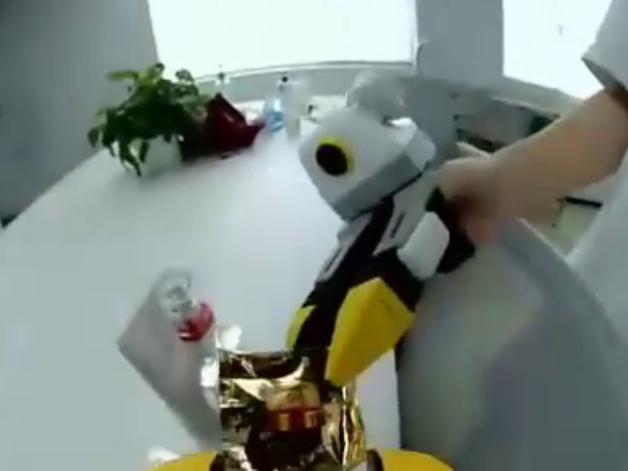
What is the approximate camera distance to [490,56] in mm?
1972

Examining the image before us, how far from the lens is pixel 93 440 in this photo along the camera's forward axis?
0.934 ft

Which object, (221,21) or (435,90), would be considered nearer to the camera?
(435,90)

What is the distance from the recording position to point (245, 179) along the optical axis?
86.4 cm

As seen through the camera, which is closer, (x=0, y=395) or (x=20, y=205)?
(x=0, y=395)

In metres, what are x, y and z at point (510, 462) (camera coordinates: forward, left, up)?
(0.227, -0.191, -0.193)

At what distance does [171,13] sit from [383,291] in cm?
262.3

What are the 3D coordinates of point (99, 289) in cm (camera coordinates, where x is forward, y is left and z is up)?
(52.2, 38.0, -8.5)

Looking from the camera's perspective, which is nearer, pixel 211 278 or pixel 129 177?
pixel 211 278

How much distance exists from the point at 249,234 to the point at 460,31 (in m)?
2.227

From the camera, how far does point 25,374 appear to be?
356 mm

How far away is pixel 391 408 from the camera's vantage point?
0.328 m

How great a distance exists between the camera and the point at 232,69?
7.193 feet

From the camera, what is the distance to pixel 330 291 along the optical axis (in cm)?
22.1

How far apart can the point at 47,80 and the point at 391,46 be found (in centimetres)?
266.4

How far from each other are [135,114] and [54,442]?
0.850m

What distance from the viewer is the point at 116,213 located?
77.8 centimetres

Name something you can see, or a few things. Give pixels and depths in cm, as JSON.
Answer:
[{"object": "gold sachet", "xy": [289, 416], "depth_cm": 12.7}]
